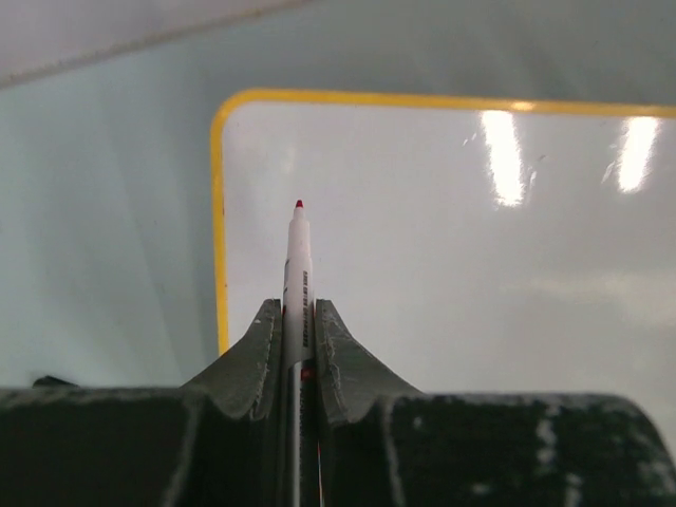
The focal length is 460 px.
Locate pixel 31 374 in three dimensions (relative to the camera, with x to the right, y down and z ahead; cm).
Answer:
(-26.5, 10.4, 37.2)

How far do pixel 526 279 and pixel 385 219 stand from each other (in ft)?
0.292

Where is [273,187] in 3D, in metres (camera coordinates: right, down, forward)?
(-0.036, -0.037, 0.250)

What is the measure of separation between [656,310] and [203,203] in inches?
14.60

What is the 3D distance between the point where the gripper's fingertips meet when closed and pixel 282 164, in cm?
12.0

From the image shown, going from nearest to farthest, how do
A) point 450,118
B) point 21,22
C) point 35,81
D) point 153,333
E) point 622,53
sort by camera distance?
1. point 450,118
2. point 153,333
3. point 21,22
4. point 35,81
5. point 622,53

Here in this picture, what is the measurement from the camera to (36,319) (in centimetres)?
39.0

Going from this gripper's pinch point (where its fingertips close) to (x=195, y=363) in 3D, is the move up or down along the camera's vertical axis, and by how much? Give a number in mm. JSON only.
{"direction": "down", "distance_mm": 77}

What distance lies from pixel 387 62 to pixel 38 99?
15.54 inches

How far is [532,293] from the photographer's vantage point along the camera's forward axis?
0.269 m

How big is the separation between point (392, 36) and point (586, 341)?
0.418 meters

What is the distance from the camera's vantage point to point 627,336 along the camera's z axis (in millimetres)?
279

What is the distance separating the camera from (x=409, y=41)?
544 mm

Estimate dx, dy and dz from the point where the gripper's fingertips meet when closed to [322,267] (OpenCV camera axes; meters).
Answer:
(0.002, -0.011, 0.115)

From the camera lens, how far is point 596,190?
24.9 cm

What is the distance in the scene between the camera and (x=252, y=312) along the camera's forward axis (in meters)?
0.274

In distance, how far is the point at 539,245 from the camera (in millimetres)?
259

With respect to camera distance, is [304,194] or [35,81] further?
[35,81]

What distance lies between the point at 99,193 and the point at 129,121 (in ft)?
0.296

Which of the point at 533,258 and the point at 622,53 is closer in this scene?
the point at 533,258

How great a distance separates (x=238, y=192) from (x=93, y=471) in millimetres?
230

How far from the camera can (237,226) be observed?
10.12 inches

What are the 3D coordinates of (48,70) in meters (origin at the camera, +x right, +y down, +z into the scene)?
(-0.333, -0.210, 0.495)

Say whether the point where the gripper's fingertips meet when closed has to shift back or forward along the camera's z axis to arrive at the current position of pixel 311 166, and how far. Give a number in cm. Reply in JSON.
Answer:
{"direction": "forward", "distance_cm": 9.7}

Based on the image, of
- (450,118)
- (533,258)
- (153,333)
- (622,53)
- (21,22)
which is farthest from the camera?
(622,53)

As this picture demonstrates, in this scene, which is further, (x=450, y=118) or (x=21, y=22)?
(x=21, y=22)

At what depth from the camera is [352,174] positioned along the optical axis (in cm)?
24.8
